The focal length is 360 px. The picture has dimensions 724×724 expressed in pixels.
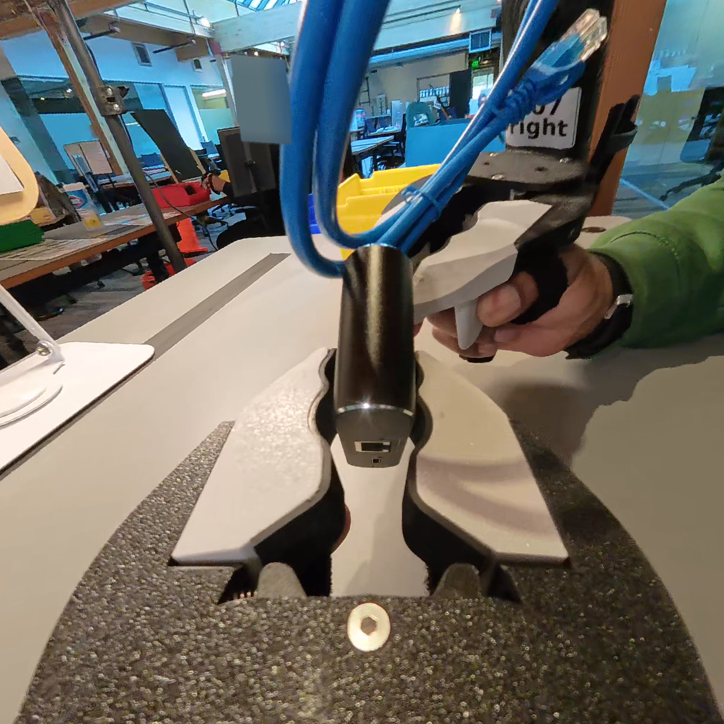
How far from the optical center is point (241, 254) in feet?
2.37

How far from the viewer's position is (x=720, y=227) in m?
0.25

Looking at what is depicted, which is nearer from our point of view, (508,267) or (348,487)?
(508,267)

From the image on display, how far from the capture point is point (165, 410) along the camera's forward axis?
0.32 m

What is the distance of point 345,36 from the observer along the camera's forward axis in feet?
0.22

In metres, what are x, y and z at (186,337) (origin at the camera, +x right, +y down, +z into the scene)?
(-0.209, -0.028, 0.435)

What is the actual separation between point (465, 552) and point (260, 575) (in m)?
0.04

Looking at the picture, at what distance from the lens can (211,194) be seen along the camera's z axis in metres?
2.43

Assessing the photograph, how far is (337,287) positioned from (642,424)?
0.38 metres

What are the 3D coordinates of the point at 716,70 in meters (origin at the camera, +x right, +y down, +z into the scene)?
(2.777, -2.266, 2.863)

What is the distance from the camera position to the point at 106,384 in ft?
1.18

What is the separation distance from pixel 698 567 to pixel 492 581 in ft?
0.56

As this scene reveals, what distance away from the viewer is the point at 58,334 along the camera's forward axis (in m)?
2.88

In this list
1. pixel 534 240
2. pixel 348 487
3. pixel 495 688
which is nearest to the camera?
pixel 495 688

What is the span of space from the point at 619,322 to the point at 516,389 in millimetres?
82

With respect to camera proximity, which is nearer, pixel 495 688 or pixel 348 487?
pixel 495 688

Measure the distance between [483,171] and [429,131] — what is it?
0.87 metres

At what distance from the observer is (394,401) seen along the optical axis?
9.2cm

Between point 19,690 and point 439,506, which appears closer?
point 439,506

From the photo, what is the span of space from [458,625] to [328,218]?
0.10 meters

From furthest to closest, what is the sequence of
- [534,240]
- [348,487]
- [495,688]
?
[348,487] → [534,240] → [495,688]

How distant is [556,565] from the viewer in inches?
2.30

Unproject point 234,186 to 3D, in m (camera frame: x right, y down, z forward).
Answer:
(-0.667, -0.912, 1.957)
